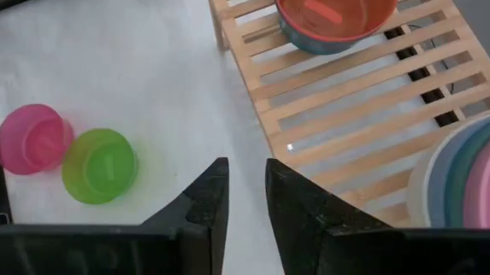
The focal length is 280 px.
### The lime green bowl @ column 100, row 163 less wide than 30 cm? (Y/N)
Y.

